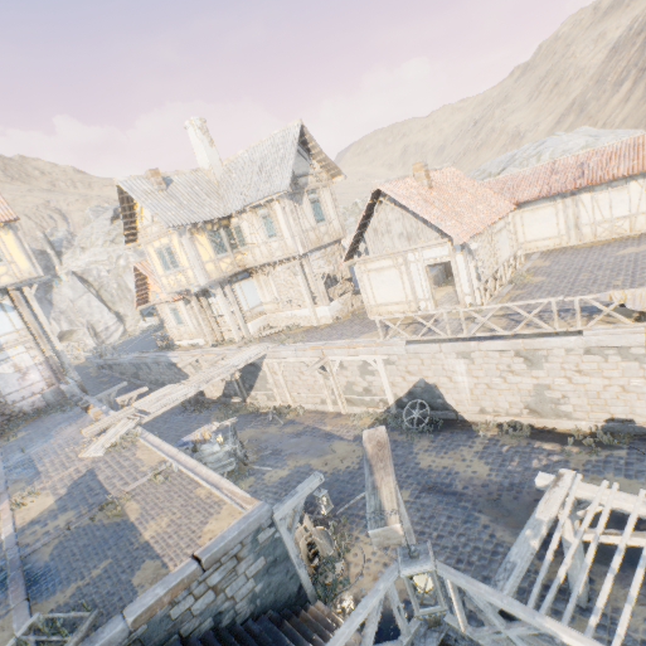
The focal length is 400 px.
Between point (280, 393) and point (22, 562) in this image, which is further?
point (280, 393)

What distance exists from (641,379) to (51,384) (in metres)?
28.2

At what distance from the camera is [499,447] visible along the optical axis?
12758mm

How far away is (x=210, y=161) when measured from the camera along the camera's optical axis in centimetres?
2422

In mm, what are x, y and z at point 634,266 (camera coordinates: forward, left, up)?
(15426, -12466, 2253)

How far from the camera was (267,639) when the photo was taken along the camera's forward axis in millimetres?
7752

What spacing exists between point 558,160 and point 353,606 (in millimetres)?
24926

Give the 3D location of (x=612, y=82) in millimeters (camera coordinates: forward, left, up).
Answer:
(60591, -43980, 36254)

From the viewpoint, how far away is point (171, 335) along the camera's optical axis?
98.7ft

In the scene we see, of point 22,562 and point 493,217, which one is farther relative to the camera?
point 493,217

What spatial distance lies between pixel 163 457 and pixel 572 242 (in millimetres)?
22504

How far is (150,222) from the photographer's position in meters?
22.4

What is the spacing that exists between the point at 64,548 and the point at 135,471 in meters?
2.86

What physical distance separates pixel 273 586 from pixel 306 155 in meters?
19.8

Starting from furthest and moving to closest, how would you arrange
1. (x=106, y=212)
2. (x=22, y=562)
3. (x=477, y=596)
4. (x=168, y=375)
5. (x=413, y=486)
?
(x=106, y=212), (x=168, y=375), (x=413, y=486), (x=22, y=562), (x=477, y=596)

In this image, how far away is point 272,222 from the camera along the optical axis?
21398 millimetres

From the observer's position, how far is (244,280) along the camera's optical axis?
2463cm

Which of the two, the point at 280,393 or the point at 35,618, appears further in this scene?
the point at 280,393

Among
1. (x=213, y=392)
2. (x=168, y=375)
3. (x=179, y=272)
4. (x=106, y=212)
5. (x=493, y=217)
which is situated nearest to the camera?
(x=493, y=217)

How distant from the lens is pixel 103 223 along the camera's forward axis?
62.4 meters

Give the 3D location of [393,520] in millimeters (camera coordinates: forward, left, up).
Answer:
(2992, -551, -1538)

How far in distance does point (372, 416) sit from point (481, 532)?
8.08 m

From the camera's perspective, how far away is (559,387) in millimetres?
12239
